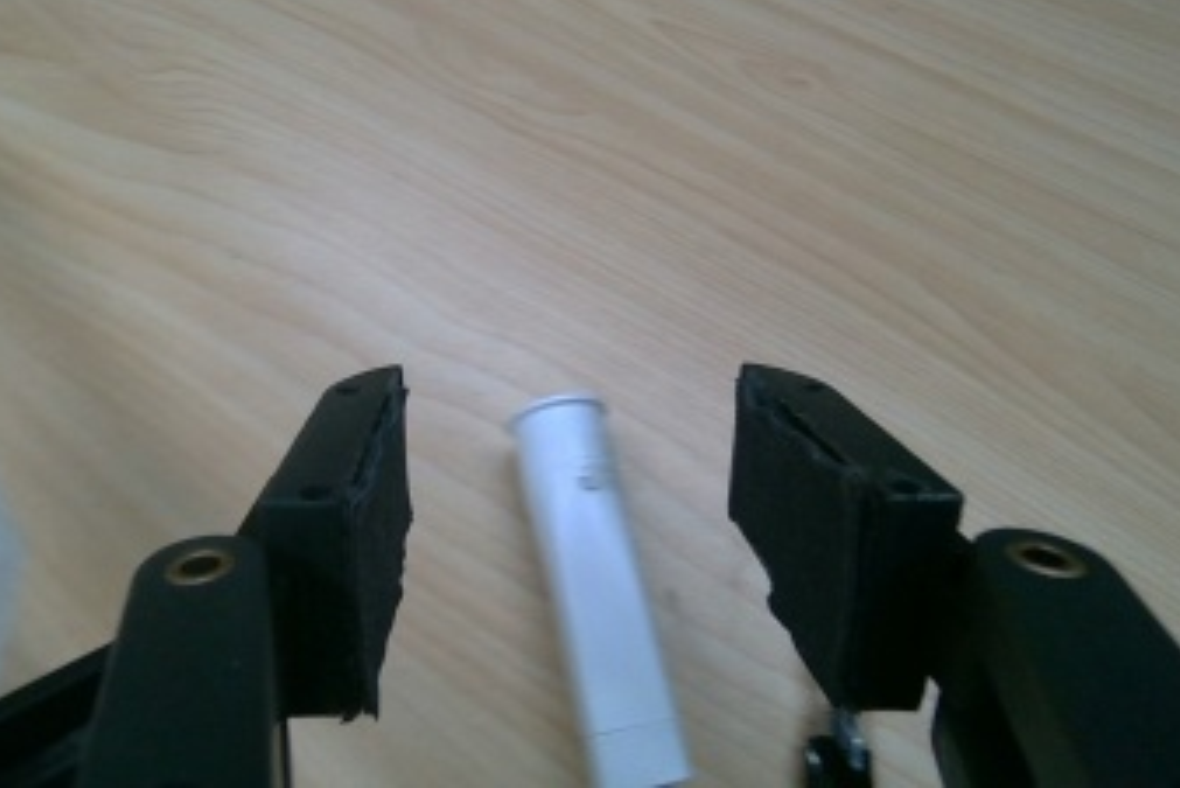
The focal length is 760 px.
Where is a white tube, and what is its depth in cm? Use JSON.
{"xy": [565, 467], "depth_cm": 18.2}
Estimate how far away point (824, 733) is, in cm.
17.7
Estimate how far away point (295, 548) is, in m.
0.07
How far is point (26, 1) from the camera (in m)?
0.30
